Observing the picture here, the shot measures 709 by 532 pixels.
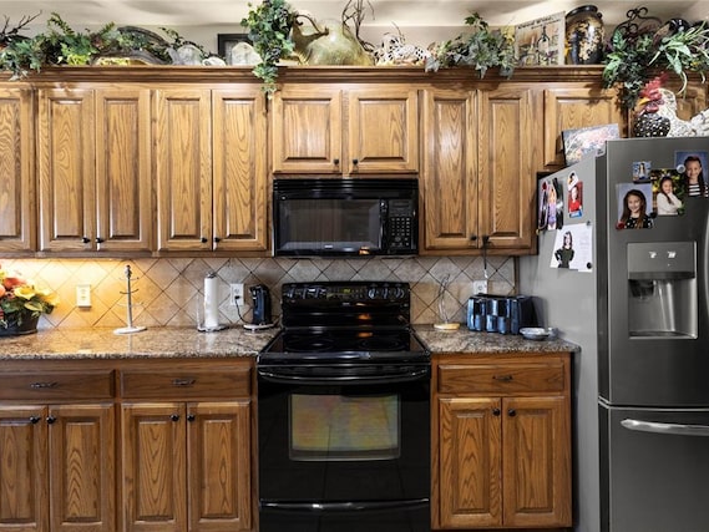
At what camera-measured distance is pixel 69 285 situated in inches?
101

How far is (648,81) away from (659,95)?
27 centimetres

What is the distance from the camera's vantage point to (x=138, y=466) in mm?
1915

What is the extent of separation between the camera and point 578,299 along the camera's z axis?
1.89 m

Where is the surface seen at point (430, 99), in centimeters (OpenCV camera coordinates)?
(40, -87, 227)

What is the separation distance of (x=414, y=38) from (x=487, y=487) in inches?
98.9

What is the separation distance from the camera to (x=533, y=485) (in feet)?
6.36

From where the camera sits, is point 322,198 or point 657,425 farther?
point 322,198

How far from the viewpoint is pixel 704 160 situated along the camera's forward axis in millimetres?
1629

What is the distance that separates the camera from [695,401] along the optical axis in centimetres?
166

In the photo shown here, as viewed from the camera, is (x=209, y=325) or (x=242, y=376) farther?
(x=209, y=325)

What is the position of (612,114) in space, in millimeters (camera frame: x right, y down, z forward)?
(1352, -797, 2258)

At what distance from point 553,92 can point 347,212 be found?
4.11 ft

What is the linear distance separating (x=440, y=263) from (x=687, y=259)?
48.4 inches

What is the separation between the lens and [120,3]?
2.43 meters

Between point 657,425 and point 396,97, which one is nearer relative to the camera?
point 657,425

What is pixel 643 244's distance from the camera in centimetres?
166

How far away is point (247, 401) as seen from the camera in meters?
1.93

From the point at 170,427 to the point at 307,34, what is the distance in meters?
2.07

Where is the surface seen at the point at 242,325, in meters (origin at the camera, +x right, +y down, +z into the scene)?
(-0.66, 0.35, 2.58)

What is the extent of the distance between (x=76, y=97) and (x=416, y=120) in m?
1.76
